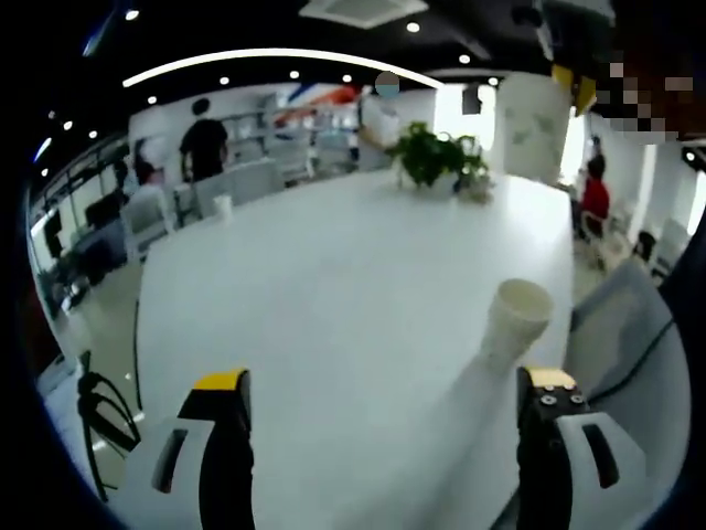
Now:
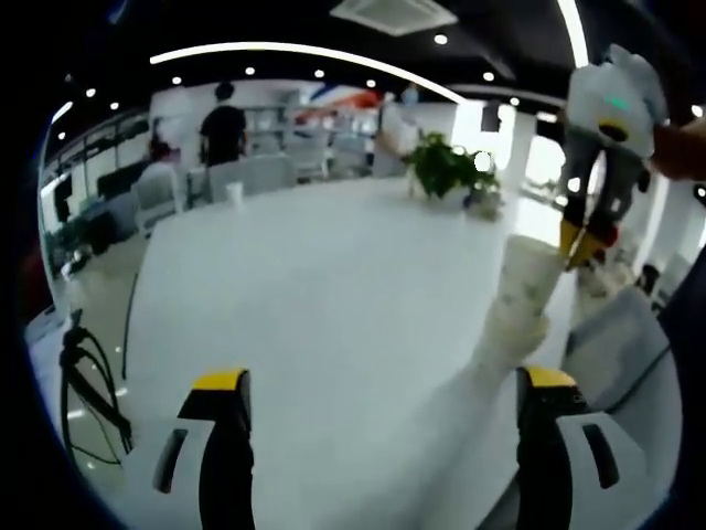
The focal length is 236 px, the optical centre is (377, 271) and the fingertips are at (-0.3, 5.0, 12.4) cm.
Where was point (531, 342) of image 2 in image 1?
[536, 327]
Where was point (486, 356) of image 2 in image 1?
[495, 345]
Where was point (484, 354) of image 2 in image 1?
[493, 344]
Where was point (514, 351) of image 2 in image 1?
[522, 337]
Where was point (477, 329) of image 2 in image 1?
[481, 321]
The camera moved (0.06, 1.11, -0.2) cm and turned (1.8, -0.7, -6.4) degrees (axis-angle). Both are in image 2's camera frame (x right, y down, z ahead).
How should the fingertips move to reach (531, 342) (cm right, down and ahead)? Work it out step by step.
Same point in image 1: (536, 327)
Lens distortion: too large to triangulate
Depth by eye ≈ 19.2 cm
Right of the camera ≈ 15.4 cm
Down from the camera ≈ 7.1 cm
From the fingertips = (right, down, depth) - fingertips = (15.4, 7.1, 19.2) - (-0.3, 5.0, 12.4) = (15.7, 2.1, 6.8) cm
If I closed now, would that point be between the fingertips? no
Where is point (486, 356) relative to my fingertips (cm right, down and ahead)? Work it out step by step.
Same point in image 1: (495, 345)
Lens distortion: too large to triangulate
Depth by eye ≈ 24.1 cm
Right of the camera ≈ 12.7 cm
Down from the camera ≈ 9.8 cm
From the fingertips = (right, down, depth) - fingertips = (12.7, 9.8, 24.1) - (-0.3, 5.0, 12.4) = (13.0, 4.8, 11.7) cm
If I closed now, would that point be between the fingertips? no
